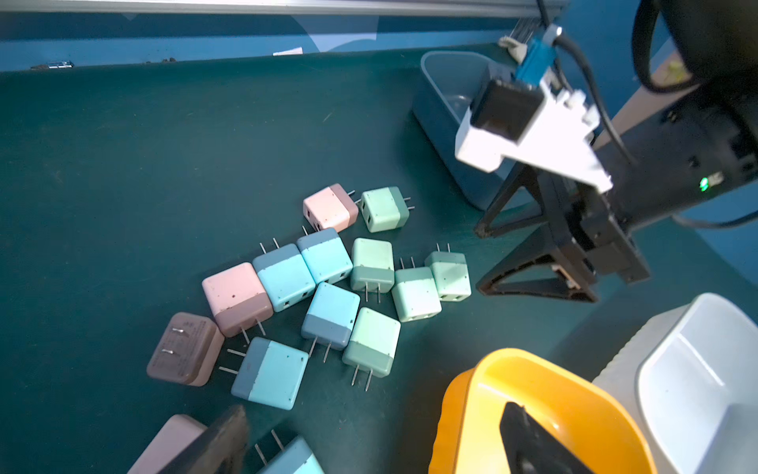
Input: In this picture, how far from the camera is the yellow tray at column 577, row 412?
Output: 236 mm
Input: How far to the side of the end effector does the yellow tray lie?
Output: right: 181 mm
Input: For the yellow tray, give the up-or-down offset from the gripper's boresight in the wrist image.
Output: down: 137 mm
